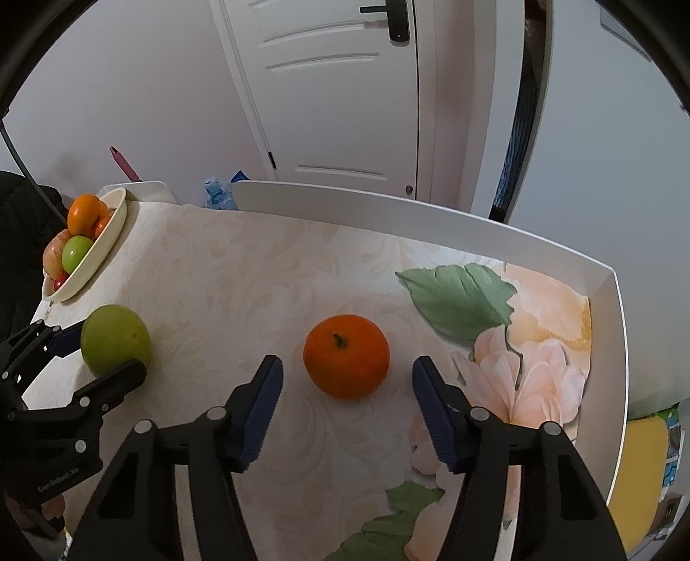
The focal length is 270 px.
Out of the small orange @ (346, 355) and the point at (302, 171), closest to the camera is the small orange @ (346, 355).
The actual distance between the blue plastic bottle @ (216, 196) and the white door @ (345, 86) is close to 64cm.
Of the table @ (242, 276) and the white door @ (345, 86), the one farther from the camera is the white door.
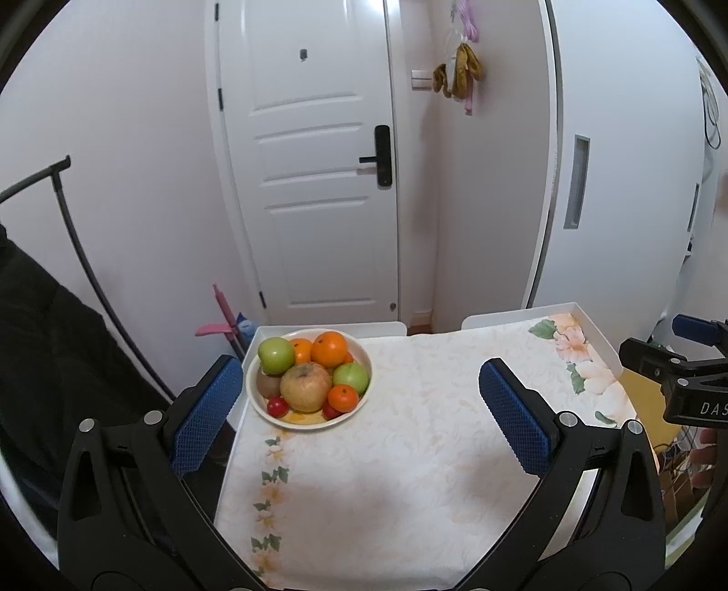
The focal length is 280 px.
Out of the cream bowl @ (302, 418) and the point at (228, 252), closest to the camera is the cream bowl @ (302, 418).
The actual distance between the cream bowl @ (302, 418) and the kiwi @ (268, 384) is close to 7cm.
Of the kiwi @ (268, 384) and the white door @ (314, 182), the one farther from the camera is the white door.
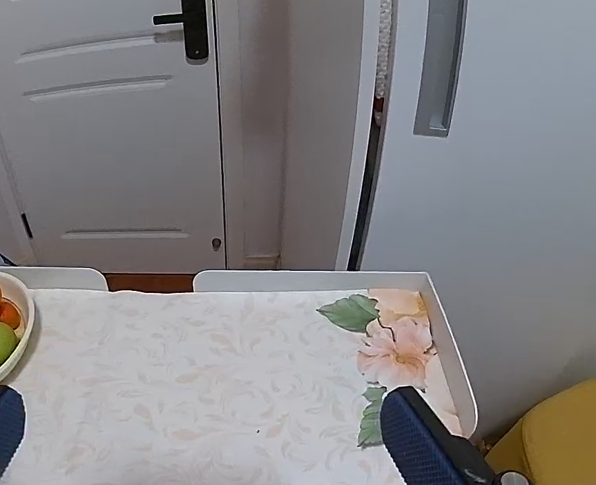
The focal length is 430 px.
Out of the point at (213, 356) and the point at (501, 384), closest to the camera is the point at (213, 356).
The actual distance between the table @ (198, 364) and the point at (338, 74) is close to 38cm.
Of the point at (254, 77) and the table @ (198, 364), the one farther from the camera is the point at (254, 77).
